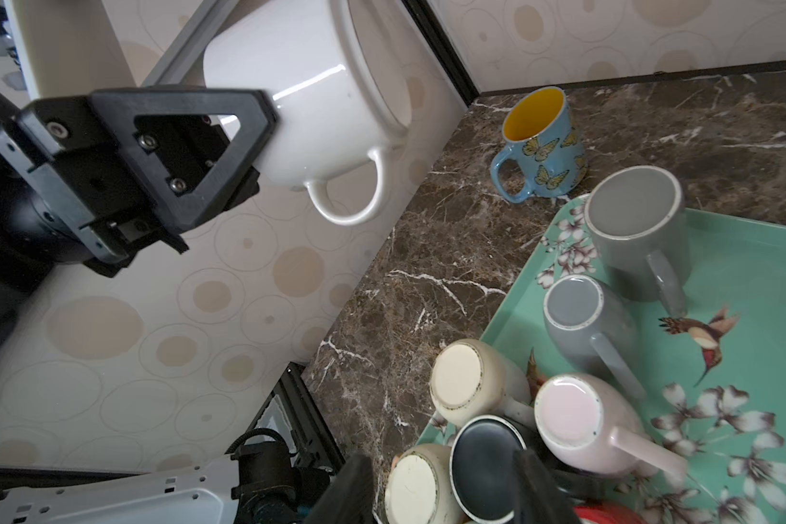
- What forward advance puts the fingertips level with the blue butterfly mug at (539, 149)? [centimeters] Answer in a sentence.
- The approach depth from the fingertips to the blue butterfly mug at (539, 149) is about 37.9 centimeters.
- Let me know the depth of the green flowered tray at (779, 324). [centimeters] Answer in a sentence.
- In this image, the depth of the green flowered tray at (779, 324) is roughly 27.9 centimeters.
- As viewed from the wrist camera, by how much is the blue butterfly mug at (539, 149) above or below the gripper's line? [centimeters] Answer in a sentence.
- In the end effector frame, the vertical misalignment between the approach axis and the blue butterfly mug at (539, 149) is 5.0 centimeters up.
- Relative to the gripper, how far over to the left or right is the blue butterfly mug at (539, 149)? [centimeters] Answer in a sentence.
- With respect to the gripper tips, the lateral displacement of the blue butterfly mug at (539, 149) is 12.3 centimeters to the right.
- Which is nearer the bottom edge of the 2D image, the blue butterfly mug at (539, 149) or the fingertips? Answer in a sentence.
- The fingertips are nearer the bottom of the 2D image than the blue butterfly mug at (539, 149).
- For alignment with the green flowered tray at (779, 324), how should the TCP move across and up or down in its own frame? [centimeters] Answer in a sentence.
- Aligning the claw with the green flowered tray at (779, 324) in the gripper's frame takes 29.3 centimeters to the right and 6.5 centimeters down.
